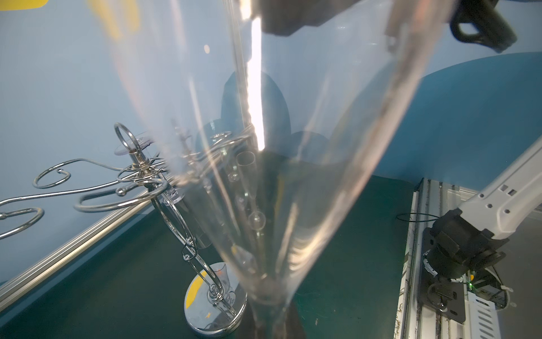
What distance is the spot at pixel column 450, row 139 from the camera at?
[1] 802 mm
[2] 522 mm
2

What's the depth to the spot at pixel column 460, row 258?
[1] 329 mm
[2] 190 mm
1

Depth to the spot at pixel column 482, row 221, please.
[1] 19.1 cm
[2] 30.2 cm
2

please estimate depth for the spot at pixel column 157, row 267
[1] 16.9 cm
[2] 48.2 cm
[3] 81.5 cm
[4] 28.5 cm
2

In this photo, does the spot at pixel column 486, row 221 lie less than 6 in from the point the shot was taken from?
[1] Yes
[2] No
2

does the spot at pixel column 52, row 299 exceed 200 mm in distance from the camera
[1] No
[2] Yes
2

